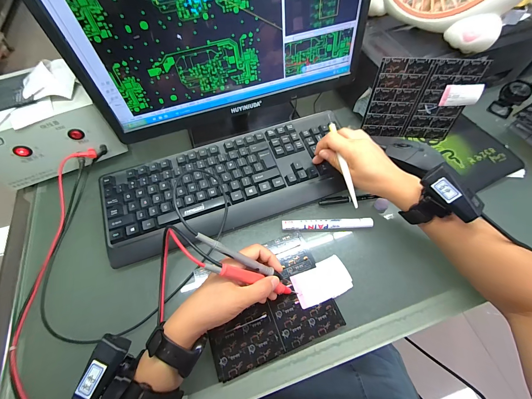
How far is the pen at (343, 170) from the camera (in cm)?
36.1
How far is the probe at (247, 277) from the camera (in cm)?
30.3
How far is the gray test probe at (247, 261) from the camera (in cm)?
29.6
